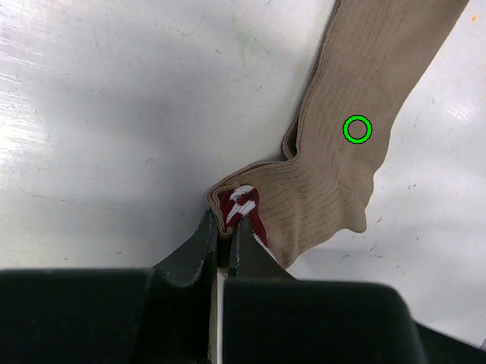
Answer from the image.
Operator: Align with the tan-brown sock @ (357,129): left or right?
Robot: right
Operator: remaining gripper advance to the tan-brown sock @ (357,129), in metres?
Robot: 0.059 m
